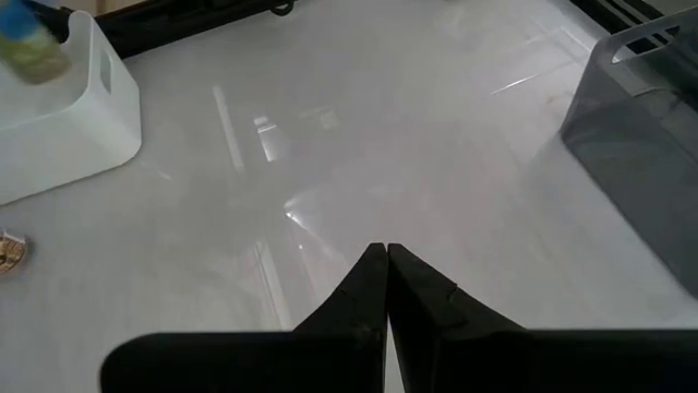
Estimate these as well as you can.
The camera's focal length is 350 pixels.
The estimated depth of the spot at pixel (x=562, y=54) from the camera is thirty-six centimetres.
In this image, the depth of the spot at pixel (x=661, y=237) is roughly twenty-four centimetres.
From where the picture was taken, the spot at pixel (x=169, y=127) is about thirty-seven centimetres away.
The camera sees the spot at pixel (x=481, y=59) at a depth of thirty-seven centimetres.
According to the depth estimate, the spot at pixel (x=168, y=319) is twenty-seven centimetres from the camera.
